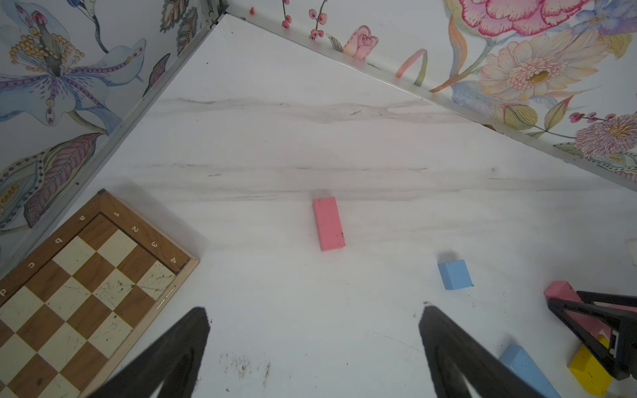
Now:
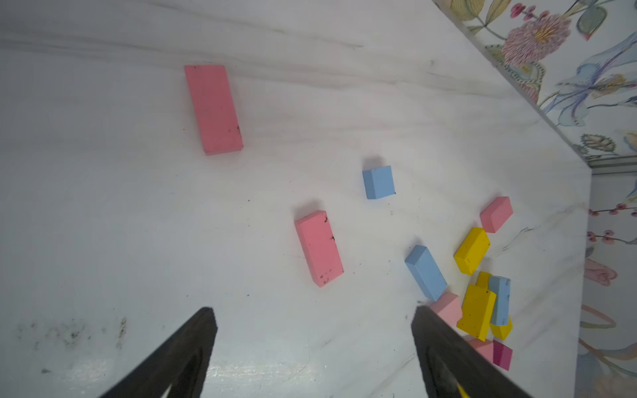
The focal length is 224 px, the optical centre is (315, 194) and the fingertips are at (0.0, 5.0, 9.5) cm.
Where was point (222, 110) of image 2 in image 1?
[333, 223]
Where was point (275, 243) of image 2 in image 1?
[368, 321]
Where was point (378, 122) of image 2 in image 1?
[447, 222]
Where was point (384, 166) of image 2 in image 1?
[458, 260]
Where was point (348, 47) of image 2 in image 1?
[415, 171]
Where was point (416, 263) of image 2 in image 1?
[512, 364]
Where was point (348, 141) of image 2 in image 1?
[423, 239]
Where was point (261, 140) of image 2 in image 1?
[357, 241]
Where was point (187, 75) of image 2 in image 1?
[313, 204]
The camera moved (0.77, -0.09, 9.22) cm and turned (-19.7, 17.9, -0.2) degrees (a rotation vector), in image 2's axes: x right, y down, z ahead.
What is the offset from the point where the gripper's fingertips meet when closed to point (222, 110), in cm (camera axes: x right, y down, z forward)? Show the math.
Same point in image 1: (333, 223)
Lens distortion: small
Corrected for the turn = (333, 223) rotated by (19.7, -17.9, 0.2) degrees = (261, 144)
Disparity in x = 261 - 222 = 39 px
Pixels from centre = 261 - 315 = -54 px
Depth = (focal length * move right - pixels from centre * move ahead) / disparity = (224 * 0.77 - (-54) * 9.22) / 39 = (172.48 - (-497.88)) / 39 = 670.36 / 39 = 17.2 cm
Right of the camera ~ -7.2 cm
Down from the camera ~ -6.0 cm
Offset = (right, down, depth) - fingertips = (-7.2, -6.0, 17.2) - (0.0, 5.0, 9.5) = (-7.2, -11.0, 7.7) cm
Between the fingers? no
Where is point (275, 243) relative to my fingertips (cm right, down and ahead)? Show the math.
Same point in image 1: (368, 321)
Lens distortion: small
Corrected for the turn = (368, 321) rotated by (19.7, -17.9, 0.2) degrees = (294, 231)
Disparity in x = 294 - 275 = 19 px
Pixels from centre = 294 - 315 = -21 px
Depth = (focal length * move right - pixels from centre * move ahead) / disparity = (224 * 0.77 - (-21) * 9.22) / 19 = (172.48 - (-193.62)) / 19 = 366.1 / 19 = 19.3 cm
Right of the camera ~ -3.5 cm
Down from the camera ~ 4.0 cm
Offset = (right, down, depth) - fingertips = (-3.5, 4.0, 19.3) - (0.0, 5.0, 9.5) = (-3.5, -1.0, 9.8) cm
Between the fingers? no
